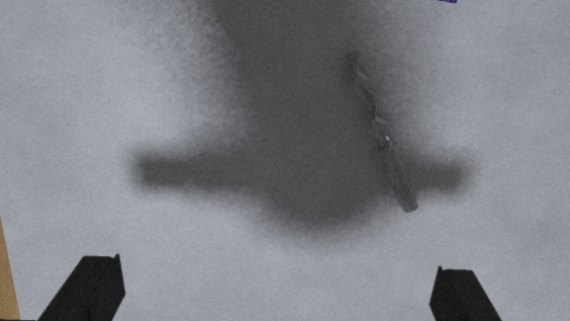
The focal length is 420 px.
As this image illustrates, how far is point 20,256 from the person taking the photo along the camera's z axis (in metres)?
0.216

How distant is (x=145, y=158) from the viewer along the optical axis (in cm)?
19.6

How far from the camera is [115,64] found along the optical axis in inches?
7.00

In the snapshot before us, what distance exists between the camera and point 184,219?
0.210m

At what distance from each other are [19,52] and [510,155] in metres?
0.221

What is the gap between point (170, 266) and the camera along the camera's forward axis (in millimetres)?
222

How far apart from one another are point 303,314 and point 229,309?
0.042 m

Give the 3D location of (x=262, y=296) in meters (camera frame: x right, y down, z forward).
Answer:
(-0.012, 0.075, 0.232)

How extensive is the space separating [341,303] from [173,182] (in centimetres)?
11.4

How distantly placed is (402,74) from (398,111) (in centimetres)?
1.7

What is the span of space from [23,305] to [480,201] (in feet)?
0.807

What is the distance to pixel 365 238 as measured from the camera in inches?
8.58

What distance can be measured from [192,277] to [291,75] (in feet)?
0.392

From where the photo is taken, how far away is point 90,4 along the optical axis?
168mm

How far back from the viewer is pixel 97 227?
0.690 ft

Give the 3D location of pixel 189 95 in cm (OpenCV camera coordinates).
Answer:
(-4.1, -2.8, 18.4)

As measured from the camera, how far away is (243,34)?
174mm

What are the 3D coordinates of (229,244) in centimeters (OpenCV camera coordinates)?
(-2.8, 4.3, 21.7)
